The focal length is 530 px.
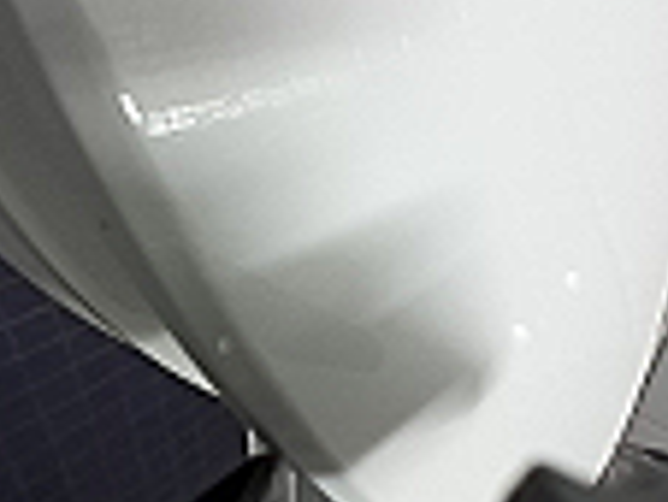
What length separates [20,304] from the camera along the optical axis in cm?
60.8

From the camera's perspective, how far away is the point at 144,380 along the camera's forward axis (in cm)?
78.4

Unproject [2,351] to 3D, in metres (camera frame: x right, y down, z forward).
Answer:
(-0.374, 0.114, 0.609)

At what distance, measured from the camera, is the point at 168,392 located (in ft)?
2.730

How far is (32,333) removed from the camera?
63.0cm

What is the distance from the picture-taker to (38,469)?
697 millimetres

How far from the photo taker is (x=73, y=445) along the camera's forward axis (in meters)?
0.728

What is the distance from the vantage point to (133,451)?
81.8 cm

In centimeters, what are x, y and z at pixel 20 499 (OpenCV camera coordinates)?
(-40.6, 32.3, 69.4)

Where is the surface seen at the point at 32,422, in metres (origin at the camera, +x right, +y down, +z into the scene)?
(-0.375, 0.214, 0.668)

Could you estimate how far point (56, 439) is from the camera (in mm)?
703

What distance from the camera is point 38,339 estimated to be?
2.090ft
